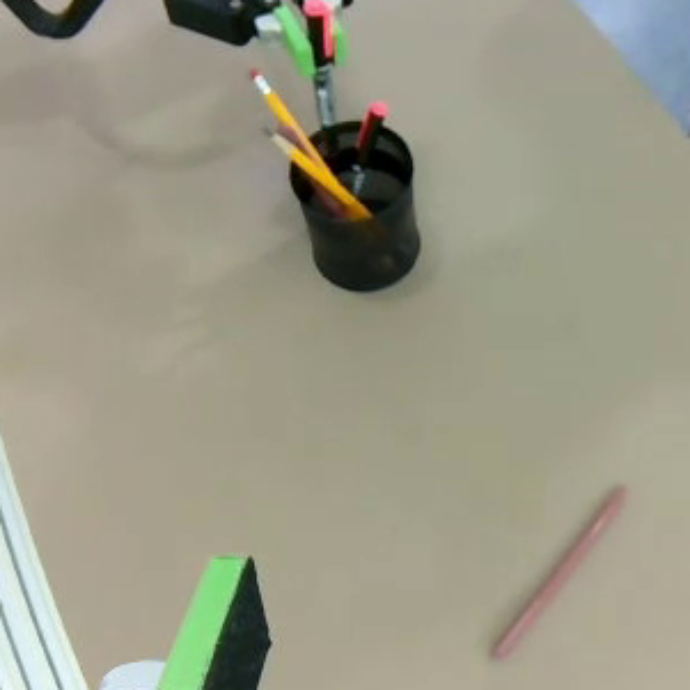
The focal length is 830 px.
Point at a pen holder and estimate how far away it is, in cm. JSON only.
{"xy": [361, 255], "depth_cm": 56.8}
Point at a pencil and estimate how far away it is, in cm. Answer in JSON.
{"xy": [615, 498], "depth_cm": 54.1}
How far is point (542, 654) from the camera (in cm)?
50.3
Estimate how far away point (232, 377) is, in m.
0.580
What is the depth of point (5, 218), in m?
0.636
